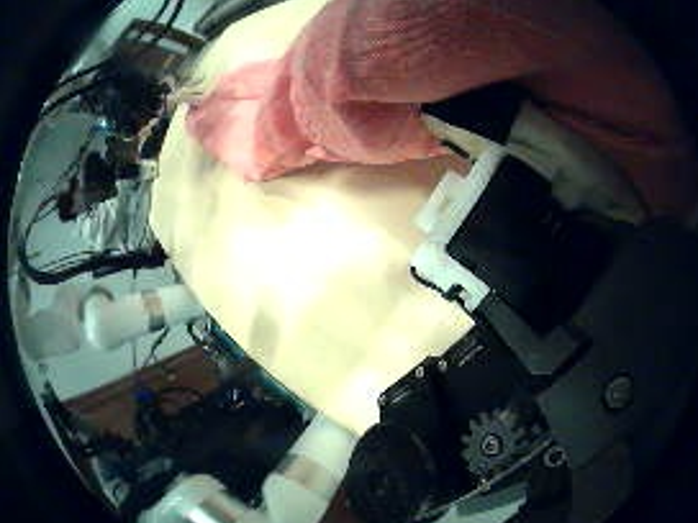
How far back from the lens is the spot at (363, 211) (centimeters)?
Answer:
20.4 cm
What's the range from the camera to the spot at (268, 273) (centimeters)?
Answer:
26.8 cm
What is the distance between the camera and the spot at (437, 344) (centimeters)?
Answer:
18.9 cm
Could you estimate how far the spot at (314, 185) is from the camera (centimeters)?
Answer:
22.3 cm
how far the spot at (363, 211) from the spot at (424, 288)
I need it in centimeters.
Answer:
10.4 cm
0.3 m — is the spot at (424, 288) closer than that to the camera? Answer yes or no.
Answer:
yes
